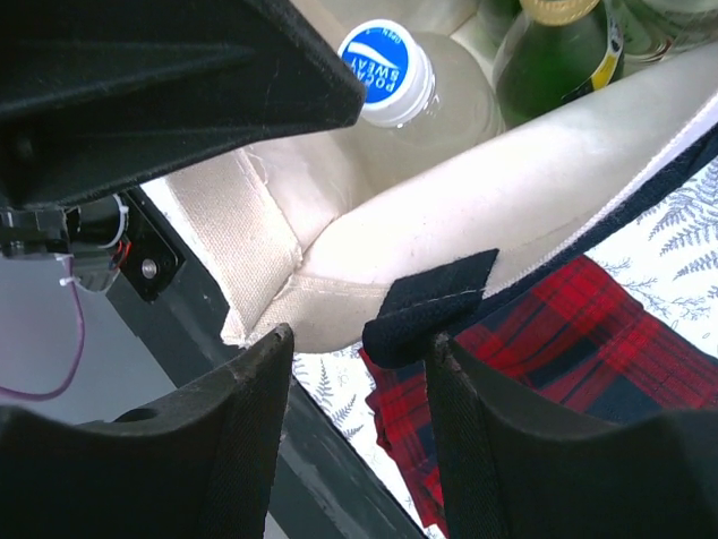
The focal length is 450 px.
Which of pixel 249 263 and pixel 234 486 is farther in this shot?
pixel 249 263

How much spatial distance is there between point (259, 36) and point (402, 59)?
69 millimetres

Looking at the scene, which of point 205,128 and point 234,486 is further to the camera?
point 205,128

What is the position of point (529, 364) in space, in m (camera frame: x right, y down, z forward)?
(0.110, 0.061, 0.286)

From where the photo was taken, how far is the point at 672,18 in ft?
0.694

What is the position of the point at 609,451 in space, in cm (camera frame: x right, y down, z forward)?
(2.4, 1.7, 4.1)

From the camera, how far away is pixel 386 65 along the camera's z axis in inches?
5.61

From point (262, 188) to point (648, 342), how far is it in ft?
0.827

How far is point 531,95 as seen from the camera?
21.6 centimetres

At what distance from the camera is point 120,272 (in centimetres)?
48.8

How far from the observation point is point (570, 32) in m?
0.169

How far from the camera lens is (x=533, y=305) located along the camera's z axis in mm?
292

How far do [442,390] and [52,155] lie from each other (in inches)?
3.89

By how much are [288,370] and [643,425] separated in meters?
0.108

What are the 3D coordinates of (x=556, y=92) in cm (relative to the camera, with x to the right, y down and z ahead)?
(9.2, -8.2, 20.6)

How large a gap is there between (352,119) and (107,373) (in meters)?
0.522

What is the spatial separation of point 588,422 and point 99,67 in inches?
3.90

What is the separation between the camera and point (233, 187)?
133 millimetres

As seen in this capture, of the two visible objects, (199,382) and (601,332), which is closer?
(199,382)

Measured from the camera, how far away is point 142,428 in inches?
2.45

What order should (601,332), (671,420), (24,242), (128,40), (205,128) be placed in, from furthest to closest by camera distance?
(24,242) > (601,332) > (205,128) > (128,40) > (671,420)

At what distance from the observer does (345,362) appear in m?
0.391

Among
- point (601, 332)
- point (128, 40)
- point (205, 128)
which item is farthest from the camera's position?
point (601, 332)
